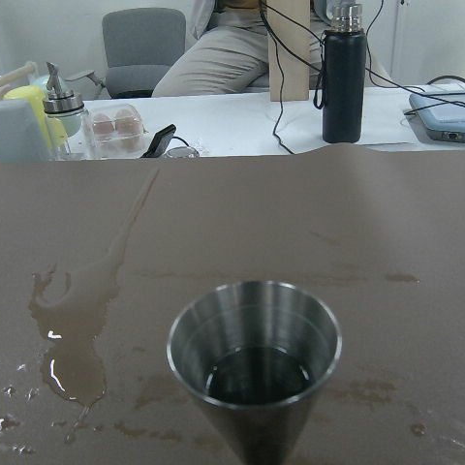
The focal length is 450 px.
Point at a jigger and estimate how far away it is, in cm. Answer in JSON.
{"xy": [254, 348], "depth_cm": 14.7}
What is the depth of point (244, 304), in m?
0.14
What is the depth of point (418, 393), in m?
0.24
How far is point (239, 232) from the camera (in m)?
0.39
